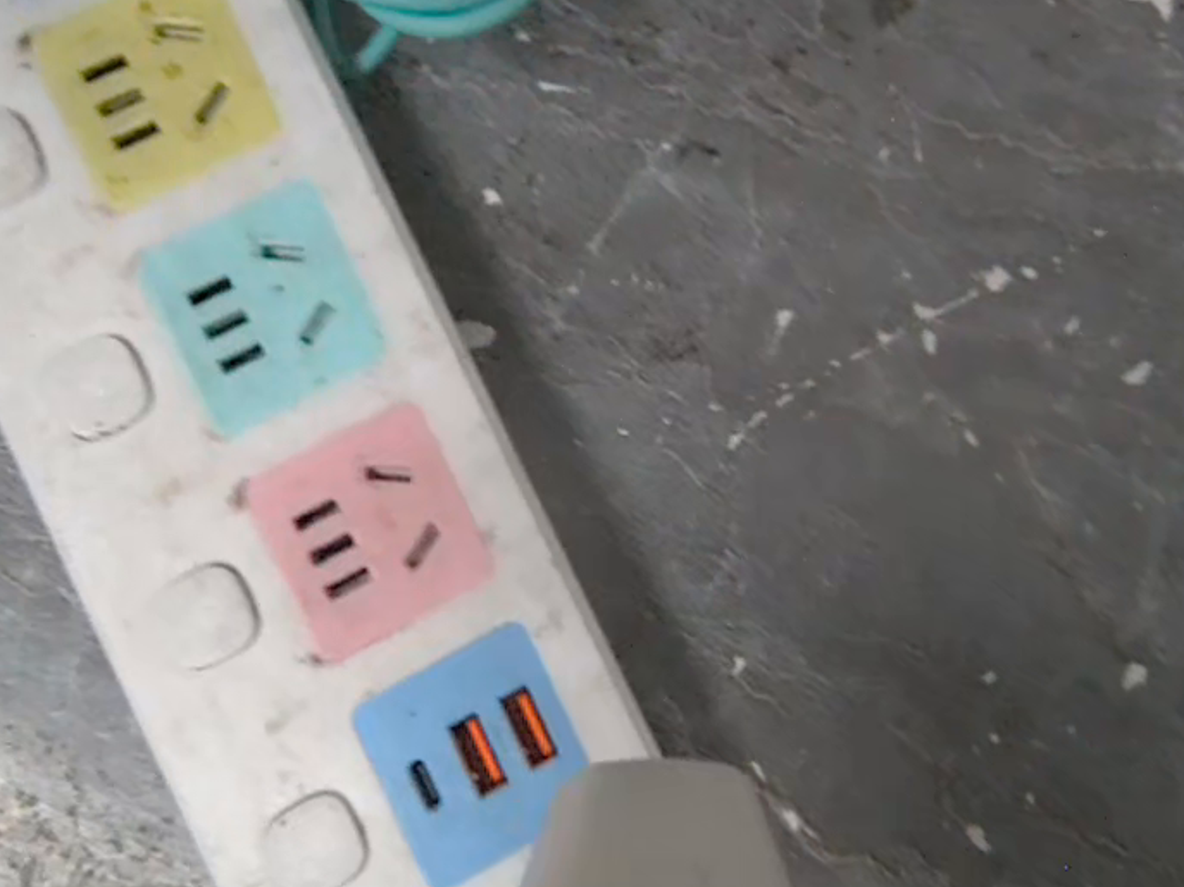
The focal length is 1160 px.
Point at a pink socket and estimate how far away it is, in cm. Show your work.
Position in the image: (367, 531)
Endpoints: (324, 442), (415, 624)
Span in the image = √((415 − 324)² + (624 − 442)²) = 203 px
True span ≈ 3.4 cm
Distance = focal length × true span / span in the image = 1160 × 3.4 / 203 = 19.4 cm
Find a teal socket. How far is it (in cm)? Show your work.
Position in the image: (261, 307)
Endpoints: (219, 217), (309, 397)
Span in the image = √((309 − 219)² + (397 − 217)²) = 201 px
True span ≈ 3.4 cm
Distance = focal length × true span / span in the image = 1160 × 3.4 / 201 = 19.6 cm
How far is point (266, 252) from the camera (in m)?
0.207
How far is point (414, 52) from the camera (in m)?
0.243
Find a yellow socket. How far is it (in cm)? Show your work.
Position in the image: (157, 78)
Endpoints: (70, 128), (248, 43)
Span in the image = √((248 − 70)² + (128 − 43)²) = 197 px
True span ≈ 3.4 cm
Distance = focal length × true span / span in the image = 1160 × 3.4 / 197 = 20.0 cm
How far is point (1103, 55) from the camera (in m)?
0.259
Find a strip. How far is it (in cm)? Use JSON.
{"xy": [92, 386], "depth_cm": 20.1}
